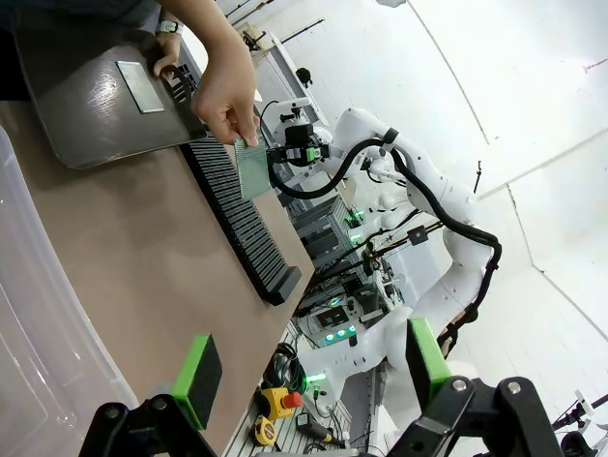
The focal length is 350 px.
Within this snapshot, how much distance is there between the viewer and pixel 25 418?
0.222m

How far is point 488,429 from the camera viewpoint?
101 mm

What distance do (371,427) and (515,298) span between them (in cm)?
353.8

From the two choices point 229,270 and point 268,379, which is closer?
point 229,270

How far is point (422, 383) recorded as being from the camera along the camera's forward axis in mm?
126

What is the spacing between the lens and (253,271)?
76.5cm

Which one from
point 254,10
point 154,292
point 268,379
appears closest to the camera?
point 154,292

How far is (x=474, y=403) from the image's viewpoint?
103 millimetres

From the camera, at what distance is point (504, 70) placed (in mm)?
3460

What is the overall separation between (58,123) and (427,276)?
2755 mm

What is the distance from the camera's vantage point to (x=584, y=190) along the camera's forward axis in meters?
3.627

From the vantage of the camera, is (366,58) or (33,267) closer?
(33,267)

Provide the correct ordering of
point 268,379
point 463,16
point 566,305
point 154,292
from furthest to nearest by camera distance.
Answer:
point 463,16
point 566,305
point 268,379
point 154,292

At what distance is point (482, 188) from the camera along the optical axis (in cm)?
405.4

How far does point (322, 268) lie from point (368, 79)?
251.9 cm

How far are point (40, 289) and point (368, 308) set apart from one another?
9.048ft

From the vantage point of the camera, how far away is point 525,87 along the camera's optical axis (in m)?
3.455

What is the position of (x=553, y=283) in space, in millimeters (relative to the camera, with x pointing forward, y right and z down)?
(3480, 3043, 651)

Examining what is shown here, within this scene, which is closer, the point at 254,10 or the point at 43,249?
the point at 43,249

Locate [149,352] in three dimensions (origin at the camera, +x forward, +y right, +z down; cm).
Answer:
(42.3, -21.0, 16.8)

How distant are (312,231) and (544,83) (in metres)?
3.472

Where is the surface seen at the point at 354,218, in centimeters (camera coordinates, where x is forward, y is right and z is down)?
(286.6, 41.4, -8.4)

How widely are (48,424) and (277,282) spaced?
622mm
